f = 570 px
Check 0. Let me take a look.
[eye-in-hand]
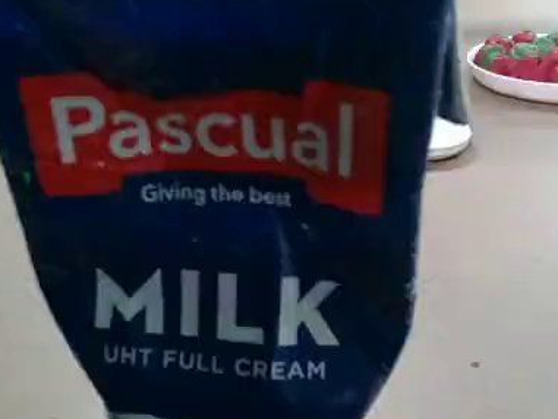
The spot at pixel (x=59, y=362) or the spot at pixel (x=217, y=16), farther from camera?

the spot at pixel (x=59, y=362)

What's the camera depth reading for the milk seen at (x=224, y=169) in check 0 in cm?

~8.1 cm

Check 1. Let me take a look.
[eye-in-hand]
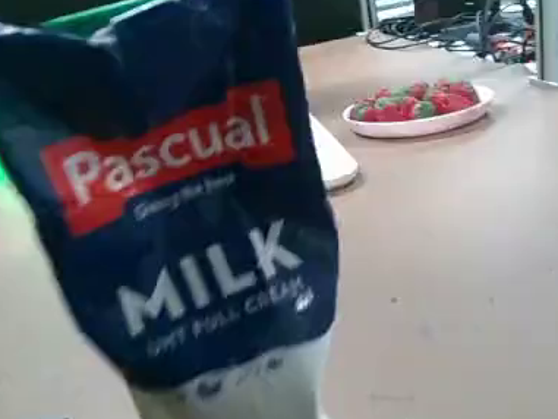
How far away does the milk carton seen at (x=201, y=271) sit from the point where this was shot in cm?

~13.0 cm

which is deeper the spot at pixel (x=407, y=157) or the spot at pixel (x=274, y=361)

the spot at pixel (x=407, y=157)

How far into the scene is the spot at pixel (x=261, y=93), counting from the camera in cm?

~12.5 cm

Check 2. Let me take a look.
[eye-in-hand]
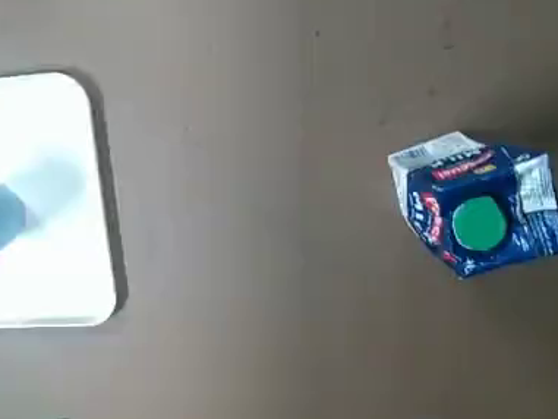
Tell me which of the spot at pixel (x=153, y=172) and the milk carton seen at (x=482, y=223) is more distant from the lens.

the spot at pixel (x=153, y=172)

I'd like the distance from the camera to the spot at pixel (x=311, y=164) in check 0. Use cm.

~7.9 cm

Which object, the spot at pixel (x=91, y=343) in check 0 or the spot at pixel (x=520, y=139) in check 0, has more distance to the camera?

the spot at pixel (x=520, y=139) in check 0

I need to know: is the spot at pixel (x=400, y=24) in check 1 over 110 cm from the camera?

yes

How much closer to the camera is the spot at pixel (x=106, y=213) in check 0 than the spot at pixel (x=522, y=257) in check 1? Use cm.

27.6 cm

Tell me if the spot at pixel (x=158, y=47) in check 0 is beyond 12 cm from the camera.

no

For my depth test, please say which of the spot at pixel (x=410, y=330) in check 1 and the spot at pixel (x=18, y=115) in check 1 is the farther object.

the spot at pixel (x=410, y=330) in check 1

